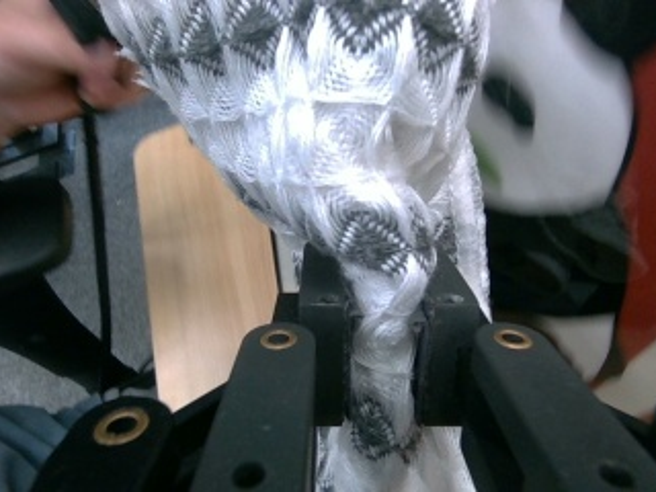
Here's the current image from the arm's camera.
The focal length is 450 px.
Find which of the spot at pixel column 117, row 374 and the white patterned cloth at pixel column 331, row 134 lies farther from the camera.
The spot at pixel column 117, row 374.
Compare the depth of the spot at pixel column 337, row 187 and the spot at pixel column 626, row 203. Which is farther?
The spot at pixel column 626, row 203.
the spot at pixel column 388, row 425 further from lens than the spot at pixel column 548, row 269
No.
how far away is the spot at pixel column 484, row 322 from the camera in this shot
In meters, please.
Approximately 0.080 metres.
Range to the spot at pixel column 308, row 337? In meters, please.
Approximately 0.072 metres.
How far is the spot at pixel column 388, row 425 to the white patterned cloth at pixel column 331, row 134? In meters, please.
Approximately 0.053 metres.
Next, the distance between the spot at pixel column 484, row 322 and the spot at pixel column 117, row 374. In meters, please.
Approximately 0.537 metres.
